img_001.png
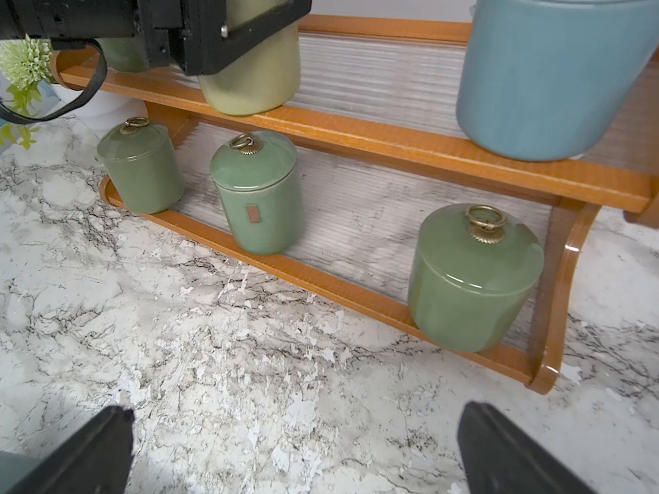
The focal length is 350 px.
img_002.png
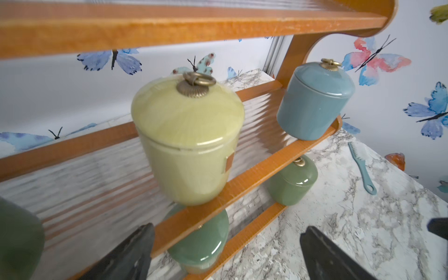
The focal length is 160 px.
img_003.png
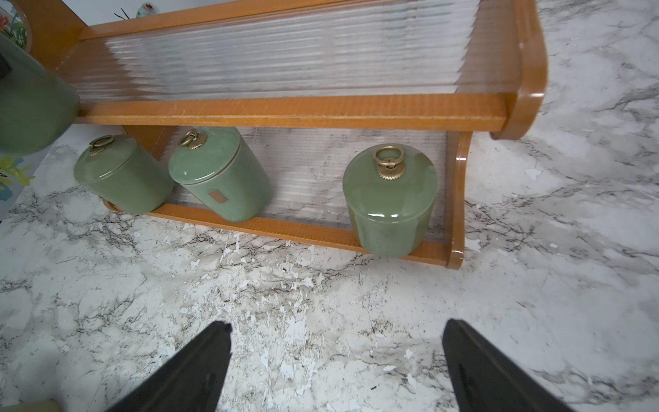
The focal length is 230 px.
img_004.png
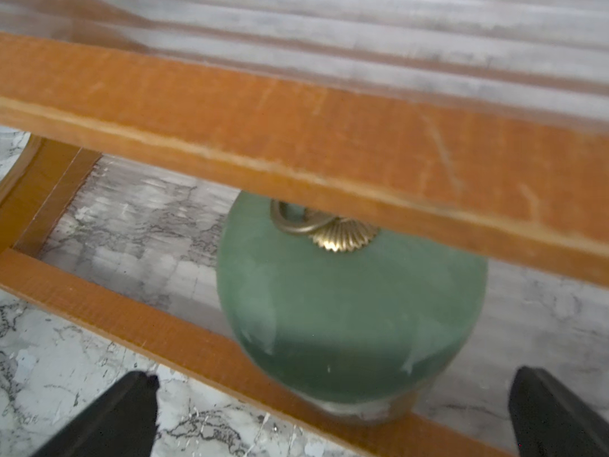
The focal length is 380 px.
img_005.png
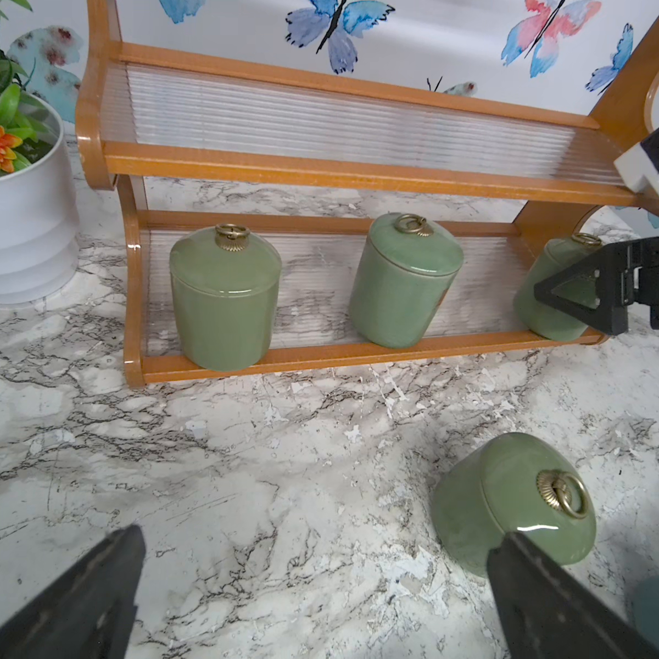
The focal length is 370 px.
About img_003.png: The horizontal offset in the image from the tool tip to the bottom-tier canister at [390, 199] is 1.5 inches to the right.
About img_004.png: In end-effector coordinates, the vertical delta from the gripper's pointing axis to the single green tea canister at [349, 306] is 0.7 inches up.
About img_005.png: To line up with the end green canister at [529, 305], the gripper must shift right.
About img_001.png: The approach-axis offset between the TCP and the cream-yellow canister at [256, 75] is 7.6 inches.
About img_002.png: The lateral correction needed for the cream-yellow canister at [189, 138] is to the left.
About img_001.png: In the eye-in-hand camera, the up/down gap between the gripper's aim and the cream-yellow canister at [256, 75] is 2.7 inches up.
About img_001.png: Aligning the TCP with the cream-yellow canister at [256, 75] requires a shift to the left.
